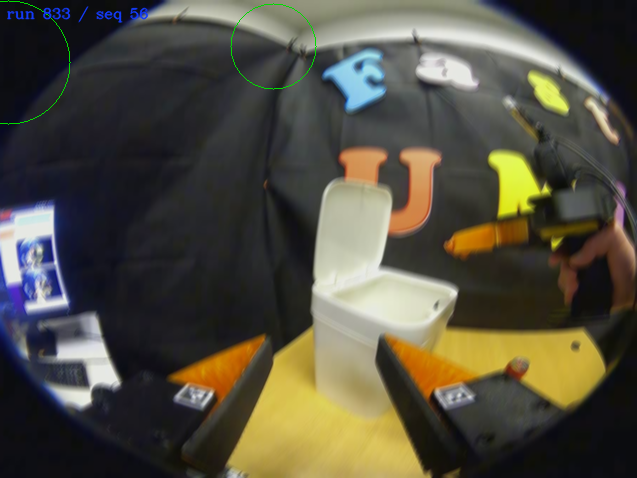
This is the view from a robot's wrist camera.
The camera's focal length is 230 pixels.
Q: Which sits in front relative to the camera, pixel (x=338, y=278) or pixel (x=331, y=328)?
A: pixel (x=331, y=328)
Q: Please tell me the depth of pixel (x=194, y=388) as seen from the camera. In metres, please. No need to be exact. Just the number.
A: 0.06
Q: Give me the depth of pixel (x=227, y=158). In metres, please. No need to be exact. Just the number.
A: 0.64
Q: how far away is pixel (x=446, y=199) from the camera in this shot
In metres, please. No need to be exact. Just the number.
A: 0.55
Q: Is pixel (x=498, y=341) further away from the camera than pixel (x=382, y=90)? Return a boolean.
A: false
